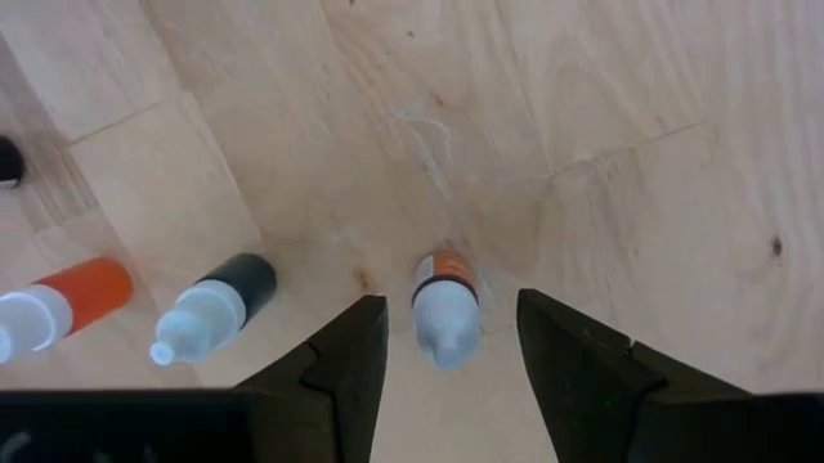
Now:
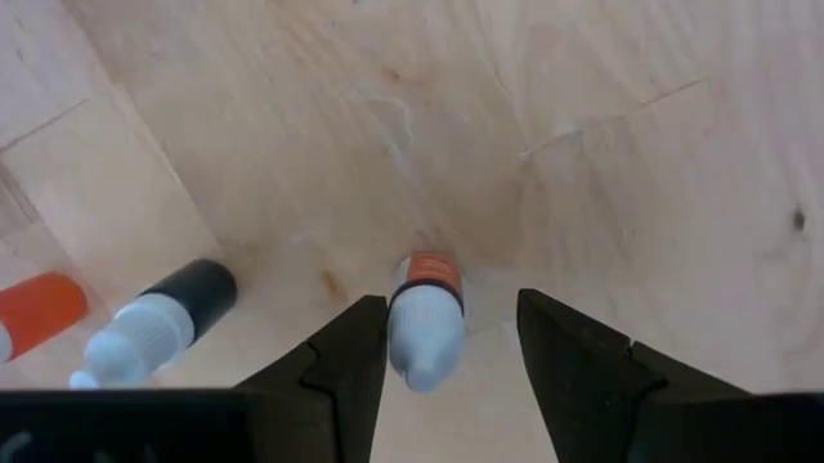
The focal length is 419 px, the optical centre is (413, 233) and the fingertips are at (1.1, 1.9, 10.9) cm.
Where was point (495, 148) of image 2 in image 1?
[521, 169]
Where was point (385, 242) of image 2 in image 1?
[415, 244]
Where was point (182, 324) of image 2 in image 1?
[237, 308]
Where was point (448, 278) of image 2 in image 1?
[466, 276]
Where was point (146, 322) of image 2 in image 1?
[212, 303]
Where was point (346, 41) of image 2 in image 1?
[399, 69]
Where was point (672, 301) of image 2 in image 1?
[666, 312]
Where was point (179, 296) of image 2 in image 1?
[234, 283]
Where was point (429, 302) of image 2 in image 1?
[450, 295]
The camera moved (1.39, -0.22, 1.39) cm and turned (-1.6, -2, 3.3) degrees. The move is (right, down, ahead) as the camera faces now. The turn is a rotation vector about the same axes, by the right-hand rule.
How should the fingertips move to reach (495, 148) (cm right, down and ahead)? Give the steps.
In image 1: (521, 169)
Lens distortion: small
Corrected for the turn = (521, 169) rotated by (1.6, 2, -3.3) degrees = (533, 150)
Shift in x = 533 - 495 = 38 px
Pixels from centre = 533 - 413 = 120 px
Depth = (focal length × move right - pixels from centre × move ahead) / shift = (419 × 1.39 - 120 × 1.39) / 38 = (582.41 - 166.8) / 38 = 415.61 / 38 = 10.9 cm
Right of the camera = (x - centre x) × depth / focal length = (495 - 413) × 10.9 / 419 = 2.1 cm
Down from the camera = (y - centre y) × depth / focal length = (148 - 233) × 10.9 / 419 = -2.2 cm
Offset = (right, down, depth) - fingertips = (2.1, -2.2, 10.9) - (1.1, 1.9, 10.9) = (1.0, -4.1, 0.0) cm
Between the fingers? no
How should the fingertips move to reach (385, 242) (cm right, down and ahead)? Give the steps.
In image 1: (415, 244)
Lens distortion: small
Corrected for the turn = (415, 244) rotated by (1.6, 2, -3.3) degrees = (430, 232)
Shift in x = 430 - 385 = 45 px
Pixels from centre = 430 - 413 = 17 px
Depth = (focal length × move right - pixels from centre × move ahead) / shift = (419 × 1.39 - 17 × 1.39) / 45 = (582.41 - 23.63) / 45 = 558.78 / 45 = 12.4 cm
Right of the camera = (x - centre x) × depth / focal length = (385 - 413) × 12.4 / 419 = -0.8 cm
Down from the camera = (y - centre y) × depth / focal length = (242 - 233) × 12.4 / 419 = 0.3 cm
Offset = (right, down, depth) - fingertips = (-0.8, 0.3, 12.4) - (1.1, 1.9, 10.9) = (-1.9, -1.6, 1.5) cm
Between the fingers? no
